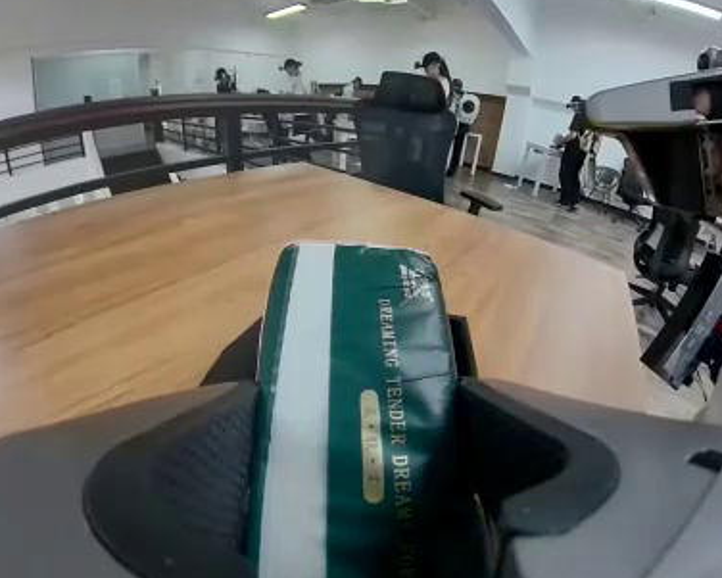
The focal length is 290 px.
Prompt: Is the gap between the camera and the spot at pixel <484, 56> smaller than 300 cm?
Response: no

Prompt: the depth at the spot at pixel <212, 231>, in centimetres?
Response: About 46.8 cm from the camera.

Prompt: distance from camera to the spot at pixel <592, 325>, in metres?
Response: Around 0.352 m.

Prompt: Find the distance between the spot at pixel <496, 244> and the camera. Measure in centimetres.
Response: 53.9 cm.

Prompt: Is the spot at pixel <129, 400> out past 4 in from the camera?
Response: yes

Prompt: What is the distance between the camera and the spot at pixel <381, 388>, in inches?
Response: I'd estimate 3.4 in.

